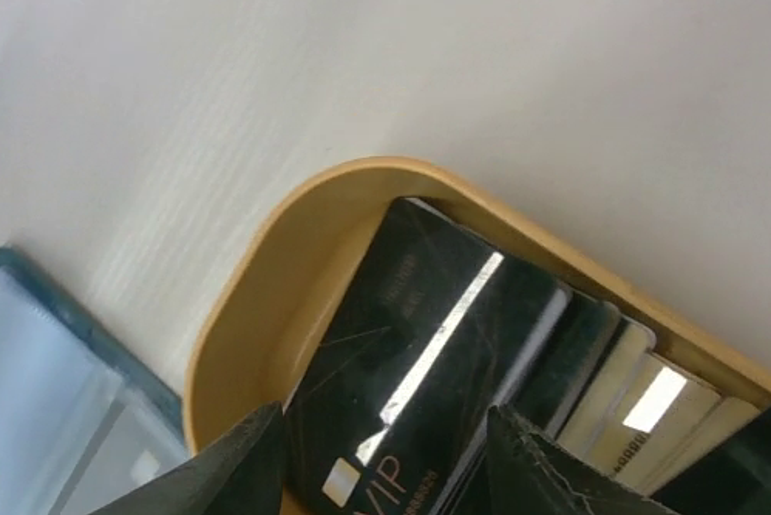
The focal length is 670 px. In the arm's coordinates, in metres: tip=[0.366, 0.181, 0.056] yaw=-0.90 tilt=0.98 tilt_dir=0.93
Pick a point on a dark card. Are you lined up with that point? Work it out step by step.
Dark card: at (450, 308)
Where the gripper would land if lowered vertically: (417, 410)
Error right in the image ≈ 0.009 m
Error up in the image ≈ 0.026 m
Image right, in the arm's axes = (cos(yaw), sin(yaw)) = (cos(-0.90), sin(-0.90)) = (0.622, -0.783)
Image up, in the arm's axes = (-sin(yaw), cos(yaw)) = (0.783, 0.622)
Move = error right × image right + error up × image up = 0.009 × (0.622, -0.783) + 0.026 × (0.783, 0.622) = (0.026, 0.009) m
New position = tip + move = (0.366, 0.181) + (0.026, 0.009) = (0.392, 0.190) m
Length of the move = √(0.026² + 0.009²) = 0.028 m
Lined up (within 0.02 m)? 0.028 ≥ 0.02, so no
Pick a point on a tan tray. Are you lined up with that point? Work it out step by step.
Tan tray: at (272, 311)
Where the gripper would land if lowered vertically: (417, 410)
Error right in the image ≈ -0.041 m
Error up in the image ≈ 0.026 m
Image right, in the arm's axes = (cos(yaw), sin(yaw)) = (cos(-0.90), sin(-0.90)) = (0.622, -0.783)
Image up, in the arm's axes = (-sin(yaw), cos(yaw)) = (0.783, 0.622)
Move = error right × image right + error up × image up = -0.041 × (0.622, -0.783) + 0.026 × (0.783, 0.622) = (-0.005, 0.048) m
New position = tip + move = (0.366, 0.181) + (-0.005, 0.048) = (0.361, 0.229) m
Length of the move = √((-0.005)² + 0.048²) = 0.048 m
Lined up (within 0.02 m)? 0.048 ≥ 0.02, so no
